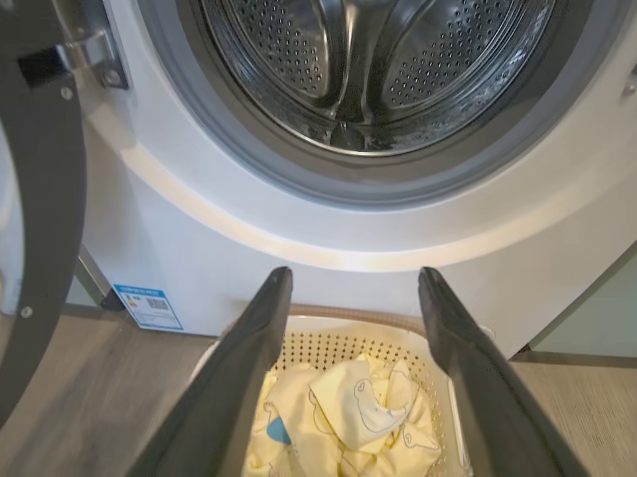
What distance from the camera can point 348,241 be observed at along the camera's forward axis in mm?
352

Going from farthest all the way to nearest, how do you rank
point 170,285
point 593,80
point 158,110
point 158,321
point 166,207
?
point 158,321 → point 170,285 → point 166,207 → point 158,110 → point 593,80

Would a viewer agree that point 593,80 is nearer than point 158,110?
Yes

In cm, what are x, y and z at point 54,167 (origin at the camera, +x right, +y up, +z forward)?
(-17.5, 4.7, 22.7)

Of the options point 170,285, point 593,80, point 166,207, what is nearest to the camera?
point 593,80

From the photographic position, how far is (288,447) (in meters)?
0.344

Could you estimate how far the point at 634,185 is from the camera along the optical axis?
0.786ft

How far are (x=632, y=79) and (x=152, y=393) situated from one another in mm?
643

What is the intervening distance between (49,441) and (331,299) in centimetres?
41.7

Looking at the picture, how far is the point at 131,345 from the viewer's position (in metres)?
0.542

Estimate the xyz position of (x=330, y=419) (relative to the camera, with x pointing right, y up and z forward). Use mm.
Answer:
(13, -192, 346)

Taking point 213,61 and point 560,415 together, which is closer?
point 213,61

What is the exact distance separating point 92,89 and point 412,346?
1.353 feet

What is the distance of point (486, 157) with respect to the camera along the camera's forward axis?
0.261m

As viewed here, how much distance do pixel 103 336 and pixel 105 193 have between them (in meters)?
0.337

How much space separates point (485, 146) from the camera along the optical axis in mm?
259

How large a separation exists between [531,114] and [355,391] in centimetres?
31.1

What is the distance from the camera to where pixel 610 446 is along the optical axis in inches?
17.03

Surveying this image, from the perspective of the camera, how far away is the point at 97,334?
1.828 feet

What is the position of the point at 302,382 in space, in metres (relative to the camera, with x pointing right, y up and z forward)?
(-0.019, -0.170, 0.388)

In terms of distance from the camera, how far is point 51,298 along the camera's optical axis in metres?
0.253

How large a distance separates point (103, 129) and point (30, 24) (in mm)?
97

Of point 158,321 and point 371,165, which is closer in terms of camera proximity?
point 371,165
